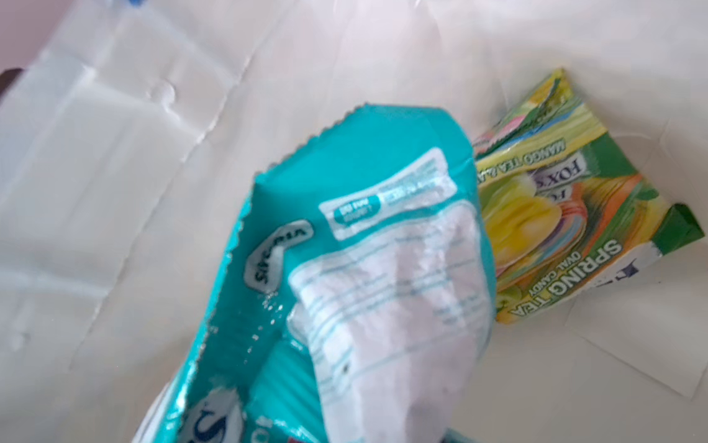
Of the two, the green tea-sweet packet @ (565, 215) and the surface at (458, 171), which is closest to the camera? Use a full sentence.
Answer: In this photo, of the green tea-sweet packet @ (565, 215) and the surface at (458, 171), the one closer to the camera is the surface at (458, 171).
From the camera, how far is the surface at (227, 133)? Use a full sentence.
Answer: The surface at (227, 133) lies at roughly 154 mm from the camera.
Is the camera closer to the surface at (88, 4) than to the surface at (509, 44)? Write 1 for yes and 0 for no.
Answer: 1
